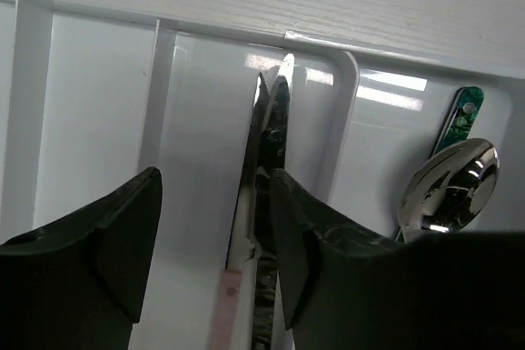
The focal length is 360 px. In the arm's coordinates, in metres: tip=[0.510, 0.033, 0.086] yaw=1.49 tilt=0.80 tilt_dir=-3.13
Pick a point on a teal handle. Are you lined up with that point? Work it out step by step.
Teal handle: pixel (464, 109)
Where the gripper would land if lowered straight down: (230, 153)
Error right in the picture ≈ 0.128 m
Error up in the picture ≈ 0.026 m
Picture right, in the arm's axes = (cos(yaw), sin(yaw)) = (cos(1.49), sin(1.49)) = (0.081, 0.997)
Picture up, in the arm's axes = (-sin(yaw), cos(yaw)) = (-0.997, 0.081)
Move = error right · picture right + error up · picture up = 0.128 · (0.081, 0.997) + 0.026 · (-0.997, 0.081) = (-0.016, 0.130) m
Target = tip + move = (0.510, 0.033) + (-0.016, 0.130) = (0.494, 0.163) m
Distance to move = √((-0.016)² + 0.130²) = 0.131 m
Lined up (within 0.02 m)? 0.131 ≥ 0.02, so no
